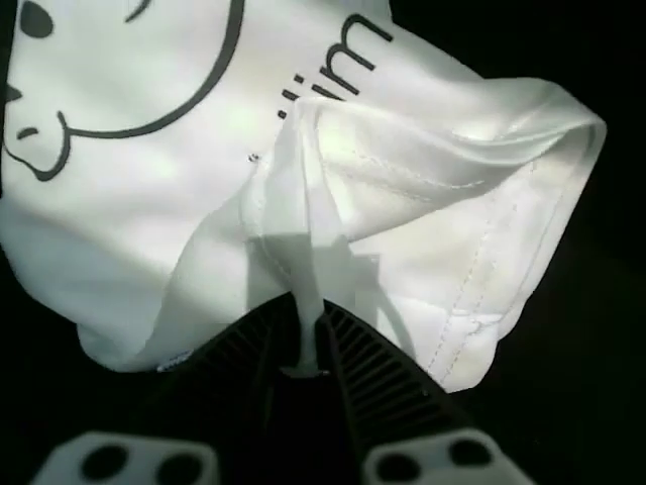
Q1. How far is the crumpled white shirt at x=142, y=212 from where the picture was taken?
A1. 137 millimeters

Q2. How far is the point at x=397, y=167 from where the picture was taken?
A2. 133 millimeters

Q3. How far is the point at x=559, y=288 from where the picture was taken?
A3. 181 millimeters

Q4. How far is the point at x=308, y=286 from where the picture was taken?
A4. 132 millimeters

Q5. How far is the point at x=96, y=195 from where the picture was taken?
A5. 135 millimeters

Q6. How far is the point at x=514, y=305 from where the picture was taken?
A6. 157 millimeters

